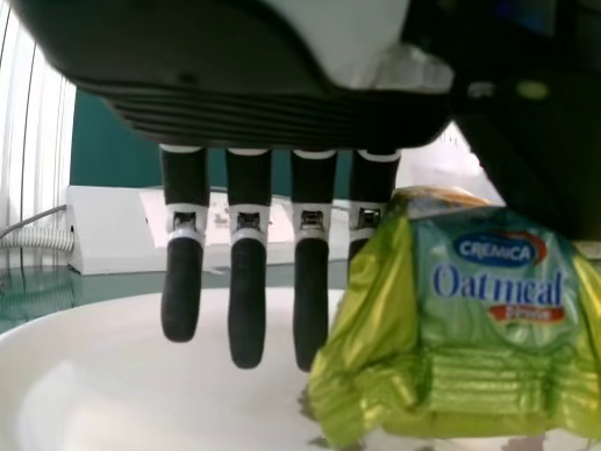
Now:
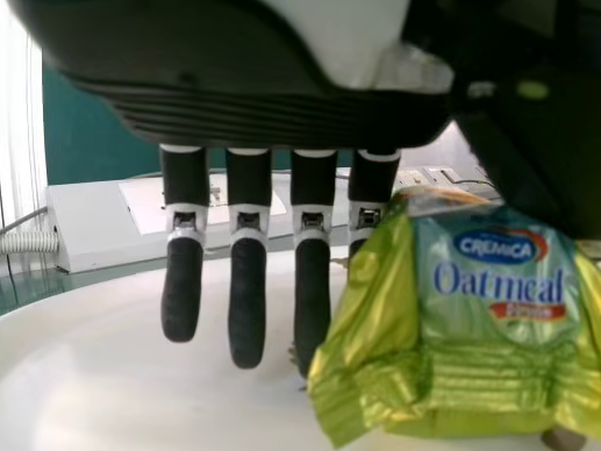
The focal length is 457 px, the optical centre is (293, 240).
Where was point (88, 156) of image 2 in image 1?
[112, 161]
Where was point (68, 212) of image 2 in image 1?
[85, 213]
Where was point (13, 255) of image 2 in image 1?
[27, 248]
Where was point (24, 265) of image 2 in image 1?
[36, 259]
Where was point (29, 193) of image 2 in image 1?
[50, 191]
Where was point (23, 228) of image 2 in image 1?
[41, 223]
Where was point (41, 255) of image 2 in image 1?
[54, 251]
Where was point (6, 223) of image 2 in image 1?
[24, 217]
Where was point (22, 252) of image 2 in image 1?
[36, 247]
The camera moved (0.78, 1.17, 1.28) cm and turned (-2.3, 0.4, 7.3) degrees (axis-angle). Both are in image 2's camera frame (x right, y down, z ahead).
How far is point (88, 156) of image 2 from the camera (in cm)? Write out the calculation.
In image 1: (112, 161)
Lens distortion: too large to triangulate
Estimated depth ≈ 47.6 cm
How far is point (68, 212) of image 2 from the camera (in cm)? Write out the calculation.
In image 1: (85, 213)
Lens distortion: too large to triangulate
Estimated depth ≈ 42.6 cm
